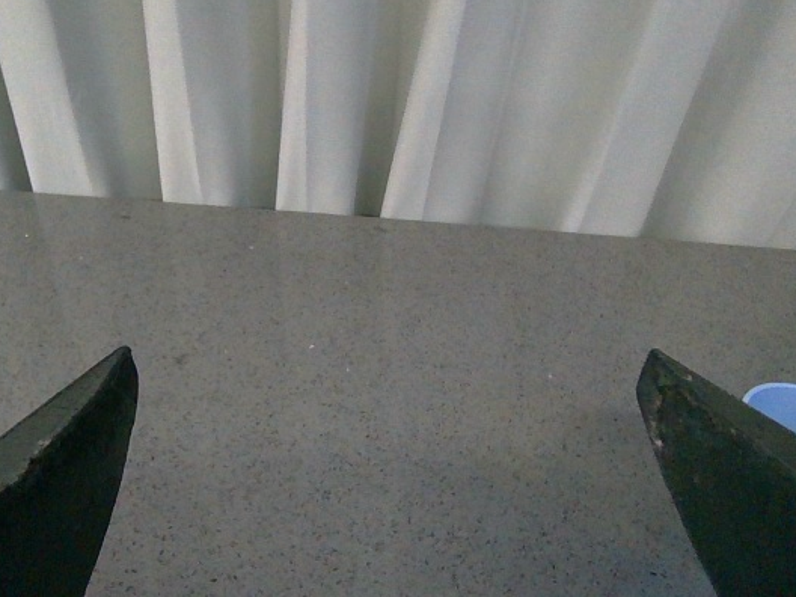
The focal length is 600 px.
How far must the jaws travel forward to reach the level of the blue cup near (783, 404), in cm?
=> 16.1cm
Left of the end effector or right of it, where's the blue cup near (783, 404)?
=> right
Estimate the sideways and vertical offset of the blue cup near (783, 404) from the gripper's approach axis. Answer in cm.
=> right by 24.2cm, down by 17.0cm
